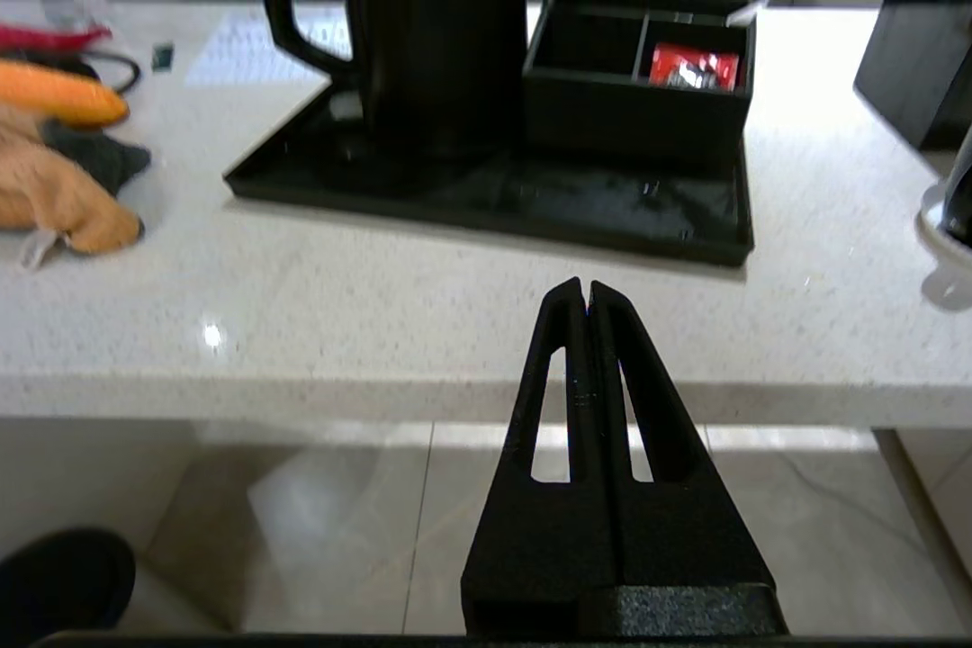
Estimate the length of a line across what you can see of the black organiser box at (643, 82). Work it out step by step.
Actual size ~ 16.2 cm
Opposite edges: (523, 78), (754, 86)
Apparent size = sqrt((754 - 523)**2 + (86 - 78)**2) = 231 px
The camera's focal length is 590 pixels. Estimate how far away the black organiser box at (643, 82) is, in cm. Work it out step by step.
Distance from the camera = focal length * actual size / apparent size = 590 * 16.2 / 231 = 41.4 cm
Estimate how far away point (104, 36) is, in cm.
61.3
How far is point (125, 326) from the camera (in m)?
0.336
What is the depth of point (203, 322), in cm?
34.0
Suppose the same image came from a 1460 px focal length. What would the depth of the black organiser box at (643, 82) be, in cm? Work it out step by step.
Distance from the camera = focal length * actual size / apparent size = 1460 * 16.2 / 231 = 102.4 cm
